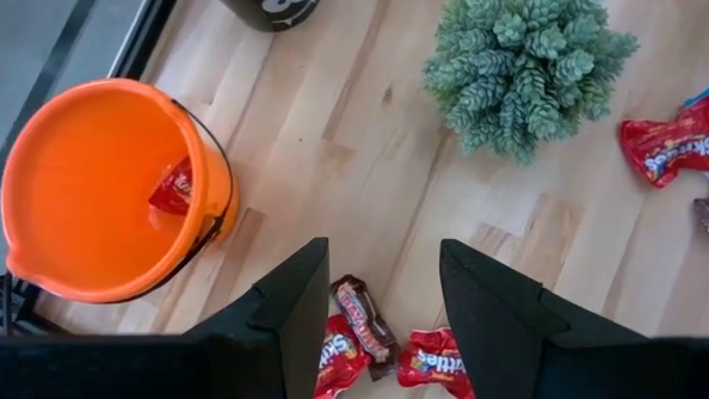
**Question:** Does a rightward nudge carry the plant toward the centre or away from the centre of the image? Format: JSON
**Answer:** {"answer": "away from the centre"}

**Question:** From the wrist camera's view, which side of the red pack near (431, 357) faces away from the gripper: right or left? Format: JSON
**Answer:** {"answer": "right"}

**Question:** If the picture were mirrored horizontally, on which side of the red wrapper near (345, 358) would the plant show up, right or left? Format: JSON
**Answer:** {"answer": "left"}

